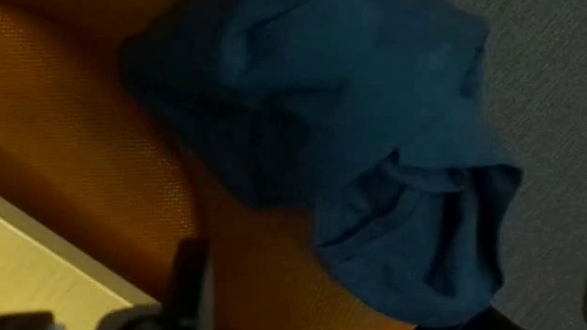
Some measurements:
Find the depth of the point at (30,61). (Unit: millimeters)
734
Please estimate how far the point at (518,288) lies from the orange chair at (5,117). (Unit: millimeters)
1023
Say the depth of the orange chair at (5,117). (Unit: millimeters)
749
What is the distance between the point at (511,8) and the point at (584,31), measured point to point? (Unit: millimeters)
141
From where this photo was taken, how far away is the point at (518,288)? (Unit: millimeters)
1369
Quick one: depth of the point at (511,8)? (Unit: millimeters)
1235
